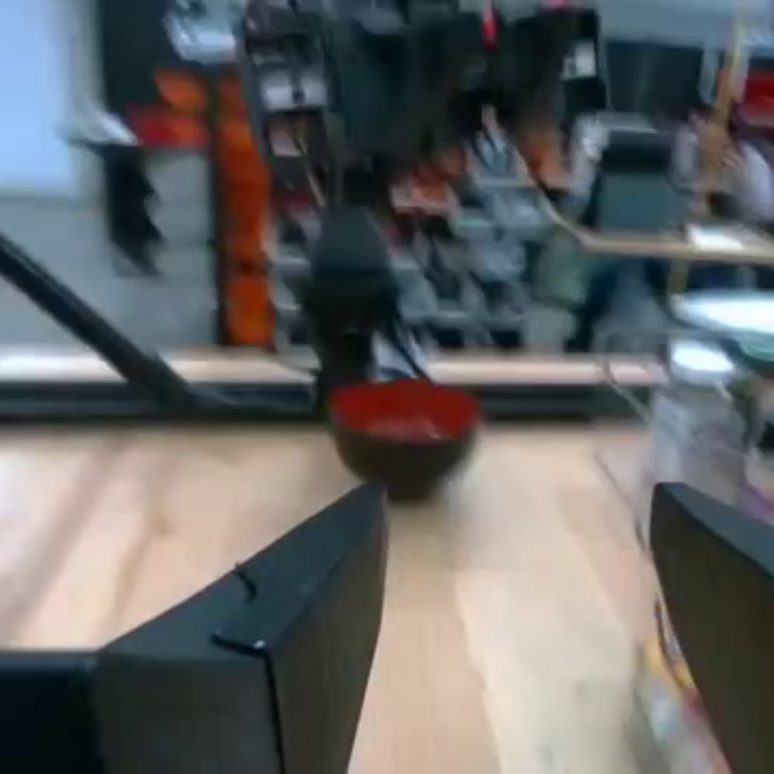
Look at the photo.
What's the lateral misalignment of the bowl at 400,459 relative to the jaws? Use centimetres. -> 4.6 centimetres left to line up with the bowl at 400,459.
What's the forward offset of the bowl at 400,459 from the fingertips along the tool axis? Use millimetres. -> It's 329 millimetres.
